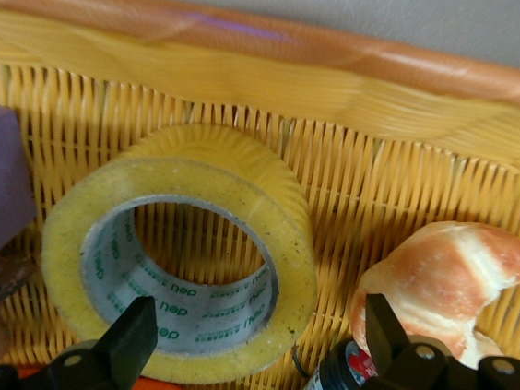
Q1. If the goal is to get the yellow basket at x=398, y=136 farther from the photo's vertical midline, should I tap its right or left side?
A1. Left.

Q2. Where should a text box go to avoid covering the yellow basket at x=398, y=136, left or right?
A2. Left.

